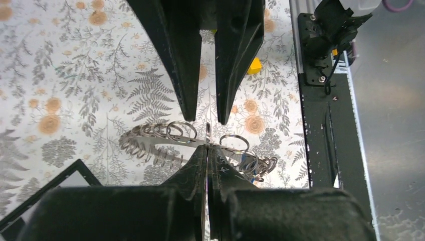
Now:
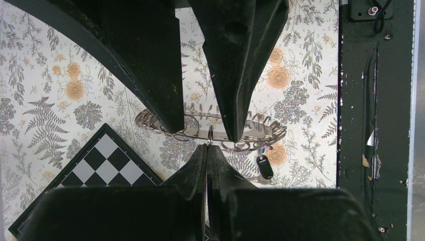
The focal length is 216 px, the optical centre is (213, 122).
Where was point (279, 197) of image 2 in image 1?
on the gripper
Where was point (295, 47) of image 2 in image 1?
[267, 101]
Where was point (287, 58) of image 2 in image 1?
[261, 109]
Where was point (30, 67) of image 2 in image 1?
[2, 98]
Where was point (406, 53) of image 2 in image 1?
[350, 111]
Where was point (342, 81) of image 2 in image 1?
[307, 130]
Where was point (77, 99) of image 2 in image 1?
[49, 134]
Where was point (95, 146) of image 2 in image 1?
[60, 185]
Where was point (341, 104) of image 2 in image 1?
[308, 150]
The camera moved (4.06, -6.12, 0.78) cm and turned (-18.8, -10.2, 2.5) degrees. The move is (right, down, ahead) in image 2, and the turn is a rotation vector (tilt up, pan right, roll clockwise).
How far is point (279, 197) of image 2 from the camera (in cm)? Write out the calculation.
Match in image 1: it moves with the camera, so can't triangulate
Depth ~ 3.2 cm
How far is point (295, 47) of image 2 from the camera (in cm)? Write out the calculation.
Match in image 1: (267, 101)
Lens distortion: small
Without the rotation = (267, 101) rotated by (18.8, 10.2, -2.5) degrees = (315, 16)
Shift in y = 16 - 47 = -31 px
Pixels from centre = 16 - 122 = -106 px
Depth = (focal length * move down - pixels from centre * move ahead) / shift = (216 * (-6.12) - (-106) * 0.78) / (-31) = (-1321.92 - (-82.68)) / (-31) = -1239.24 / (-31) = 40.0 cm
